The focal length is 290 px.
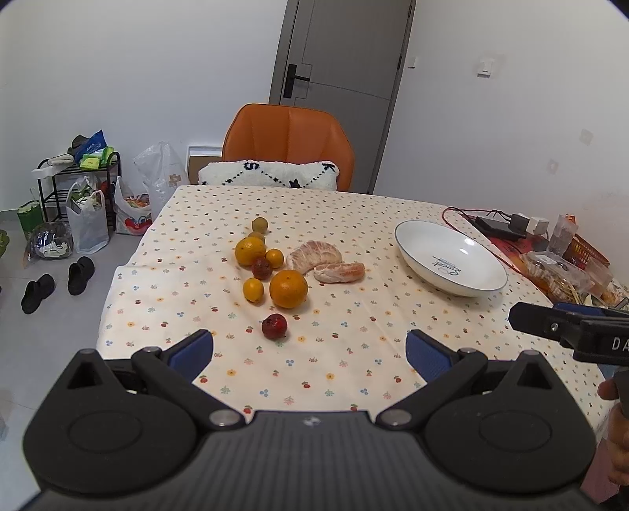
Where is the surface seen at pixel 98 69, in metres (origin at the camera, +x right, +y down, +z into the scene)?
(-1.402, -1.274, 1.218)

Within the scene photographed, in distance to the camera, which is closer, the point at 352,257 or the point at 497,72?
the point at 352,257

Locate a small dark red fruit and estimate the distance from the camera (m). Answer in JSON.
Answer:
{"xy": [274, 325], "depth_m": 0.274}

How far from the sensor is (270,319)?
28.1 centimetres

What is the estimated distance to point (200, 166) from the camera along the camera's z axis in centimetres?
175.1

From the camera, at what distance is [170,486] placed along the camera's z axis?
0.116 ft

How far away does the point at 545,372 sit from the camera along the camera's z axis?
66mm

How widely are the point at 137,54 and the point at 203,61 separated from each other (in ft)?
1.55

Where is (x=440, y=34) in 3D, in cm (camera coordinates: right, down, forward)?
(80.8, -142.7, 127.6)

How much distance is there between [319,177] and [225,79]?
1187mm

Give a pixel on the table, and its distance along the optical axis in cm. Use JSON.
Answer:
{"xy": [346, 377], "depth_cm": 25.7}

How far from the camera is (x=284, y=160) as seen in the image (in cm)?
103.5

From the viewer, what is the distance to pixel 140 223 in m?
1.63

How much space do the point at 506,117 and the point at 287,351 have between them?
1.37 meters

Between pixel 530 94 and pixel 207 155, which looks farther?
pixel 207 155

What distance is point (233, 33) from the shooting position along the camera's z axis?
1.37 m

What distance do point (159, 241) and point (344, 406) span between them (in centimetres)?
33.3

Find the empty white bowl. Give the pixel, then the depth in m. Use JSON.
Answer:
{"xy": [450, 258], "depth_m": 0.489}

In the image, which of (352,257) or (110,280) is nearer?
(352,257)

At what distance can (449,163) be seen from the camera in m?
1.40
